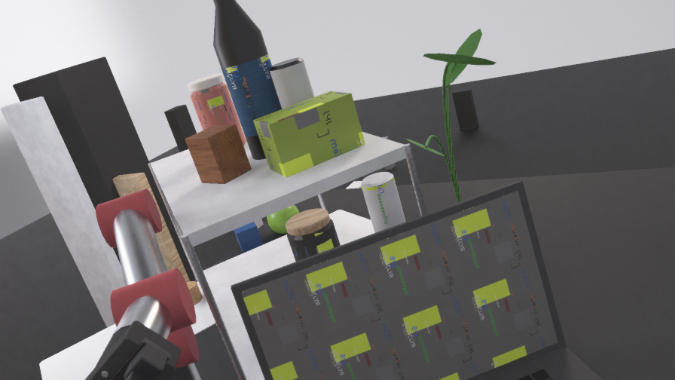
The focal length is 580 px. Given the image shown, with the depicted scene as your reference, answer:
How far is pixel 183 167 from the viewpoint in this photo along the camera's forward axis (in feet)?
3.365

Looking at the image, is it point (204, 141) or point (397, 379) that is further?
point (204, 141)

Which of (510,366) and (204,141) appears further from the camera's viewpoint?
(204,141)

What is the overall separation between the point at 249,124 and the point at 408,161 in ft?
0.884

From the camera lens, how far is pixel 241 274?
116.0cm

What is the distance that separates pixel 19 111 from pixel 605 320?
2.047 meters

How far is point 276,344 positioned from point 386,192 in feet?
1.710

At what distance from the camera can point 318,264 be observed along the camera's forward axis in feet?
2.121

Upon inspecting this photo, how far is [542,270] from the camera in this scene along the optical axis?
0.696m

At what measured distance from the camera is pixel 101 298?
7.817ft

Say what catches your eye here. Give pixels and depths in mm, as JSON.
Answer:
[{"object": "jar", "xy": [214, 103], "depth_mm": 998}, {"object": "block", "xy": [218, 154], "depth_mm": 839}, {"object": "can", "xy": [383, 200], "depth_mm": 1121}, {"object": "box", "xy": [310, 133], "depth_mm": 794}]

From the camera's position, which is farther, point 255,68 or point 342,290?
point 255,68

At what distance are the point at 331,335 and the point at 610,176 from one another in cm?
74.5

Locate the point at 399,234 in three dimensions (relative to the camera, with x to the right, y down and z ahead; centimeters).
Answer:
(7.0, 5.0, 65.8)

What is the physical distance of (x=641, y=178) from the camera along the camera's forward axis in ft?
3.594

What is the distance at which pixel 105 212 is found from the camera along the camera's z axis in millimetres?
728

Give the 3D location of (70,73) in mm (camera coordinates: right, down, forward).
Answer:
(-1032, -450, 2254)

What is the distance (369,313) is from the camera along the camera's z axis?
0.665 m
